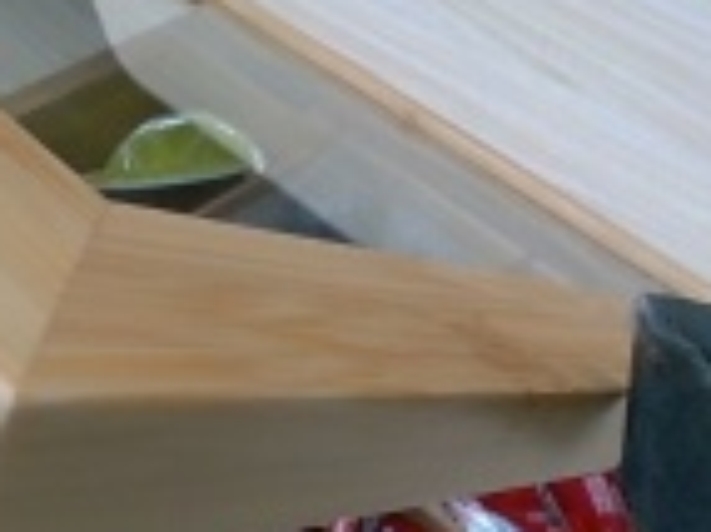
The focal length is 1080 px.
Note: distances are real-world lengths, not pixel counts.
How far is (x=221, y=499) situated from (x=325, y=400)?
0.033 ft

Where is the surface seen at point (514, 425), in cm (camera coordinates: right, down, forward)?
(1.5, 1.5, 10.0)

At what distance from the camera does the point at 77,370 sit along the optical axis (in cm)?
6.3

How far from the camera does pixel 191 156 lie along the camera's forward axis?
0.315 metres

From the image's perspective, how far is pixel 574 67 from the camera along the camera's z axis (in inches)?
18.29

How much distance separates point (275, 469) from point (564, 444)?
0.158 ft

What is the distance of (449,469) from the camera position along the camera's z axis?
96mm

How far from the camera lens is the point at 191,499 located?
0.237 ft

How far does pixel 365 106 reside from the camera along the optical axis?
12.25 inches

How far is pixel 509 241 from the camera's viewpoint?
0.279 meters

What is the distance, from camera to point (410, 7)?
0.496m

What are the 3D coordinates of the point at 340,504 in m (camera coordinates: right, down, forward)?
(-0.001, 0.019, 0.086)

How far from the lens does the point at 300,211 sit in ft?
0.959

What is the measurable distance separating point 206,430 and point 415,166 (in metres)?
0.231

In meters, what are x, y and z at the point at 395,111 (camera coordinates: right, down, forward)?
(0.011, -0.043, 0.306)

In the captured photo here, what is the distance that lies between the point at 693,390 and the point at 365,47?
15.69 inches
